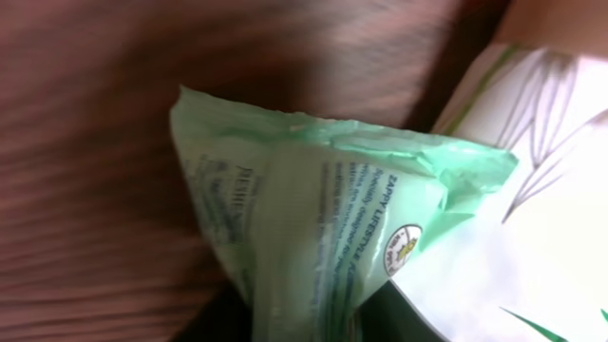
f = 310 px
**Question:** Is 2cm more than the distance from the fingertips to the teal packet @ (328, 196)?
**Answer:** no

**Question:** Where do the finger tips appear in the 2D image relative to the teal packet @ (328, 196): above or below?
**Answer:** below

